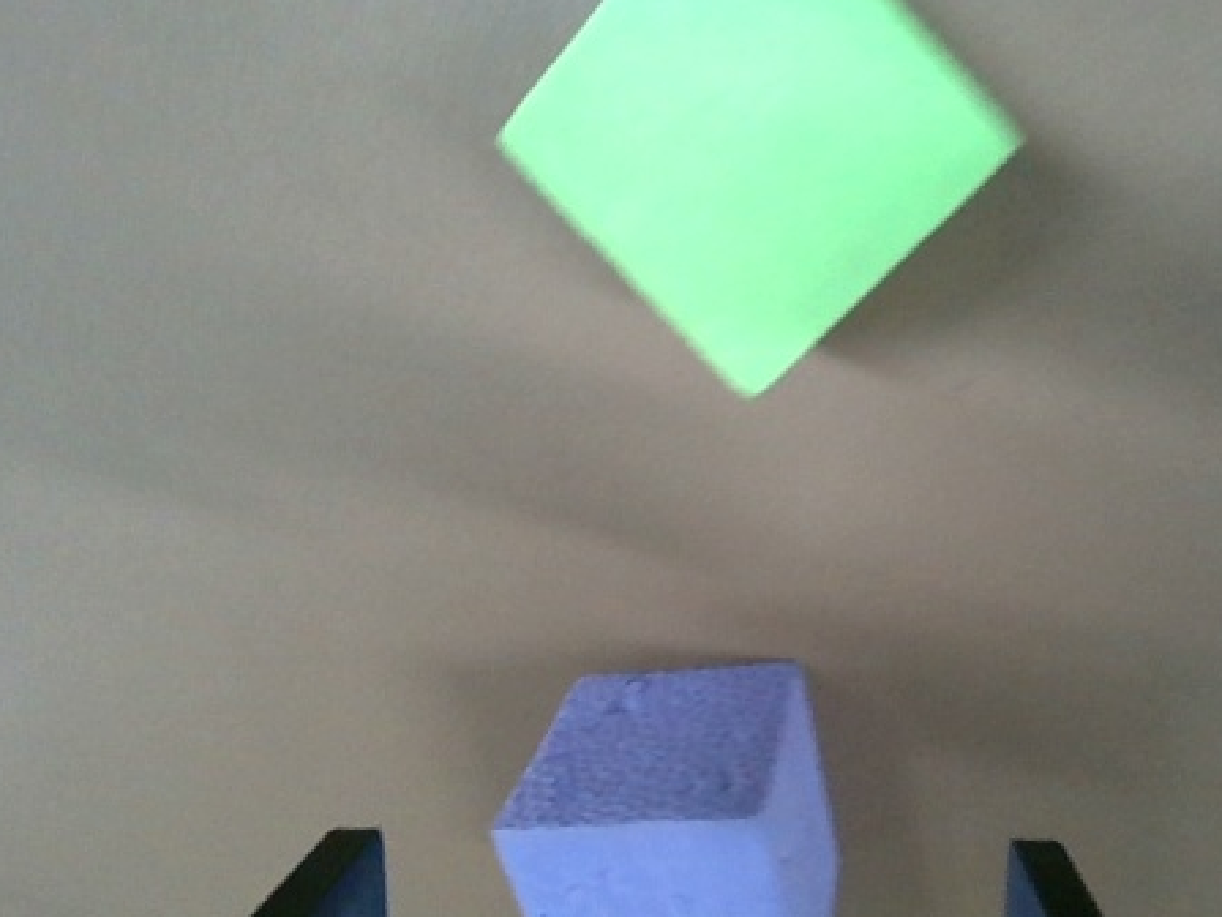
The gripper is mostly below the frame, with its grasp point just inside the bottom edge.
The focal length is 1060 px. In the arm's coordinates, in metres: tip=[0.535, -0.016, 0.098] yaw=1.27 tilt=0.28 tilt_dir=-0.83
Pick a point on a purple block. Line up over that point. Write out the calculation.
Purple block: pixel (661, 833)
Going straight down, the gripper lands at: (780, 609)
Error right in the picture ≈ -0.017 m
Error up in the picture ≈ -0.023 m
Picture right, in the arm's axes = (cos(yaw), sin(yaw)) = (cos(1.27), sin(1.27)) = (0.296, 0.955)
Picture up, in the arm's axes = (-sin(yaw), cos(yaw)) = (-0.955, 0.296)
Move = error right × picture right + error up × picture up = -0.017 × (0.296, 0.955) + (-0.023) × (-0.955, 0.296) = (0.017, -0.023) m
Goal = tip + move = (0.535, -0.016) + (0.017, -0.023) = (0.552, -0.039) m
Length of the move = √(0.017² + (-0.023)²) = 0.029 m
Lined up before moving (within 0.02 m)? 0.029 ≥ 0.02, so no
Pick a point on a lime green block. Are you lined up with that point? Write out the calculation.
Lime green block: pixel (751, 126)
Going straight down, the gripper lands at: (780, 609)
Error right in the picture ≈ 0.006 m, after correcting for the viewing angle (in raw pixels, the point is left of the landing spot)
Error up in the picture ≈ 0.113 m
Picture right, in the arm's axes = (cos(yaw), sin(yaw)) = (cos(1.27), sin(1.27)) = (0.296, 0.955)
Picture up, in the arm's axes = (-sin(yaw), cos(yaw)) = (-0.955, 0.296)
Move = error right × picture right + error up × picture up = 0.006 × (0.296, 0.955) + 0.113 × (-0.955, 0.296) = (-0.106, 0.039) m
Goal = tip + move = (0.535, -0.016) + (-0.106, 0.039) = (0.429, 0.023) m
Length of the move = √((-0.106)² + 0.039²) = 0.113 m
Lined up (within 0.02 m)? 0.113 ≥ 0.02, so no
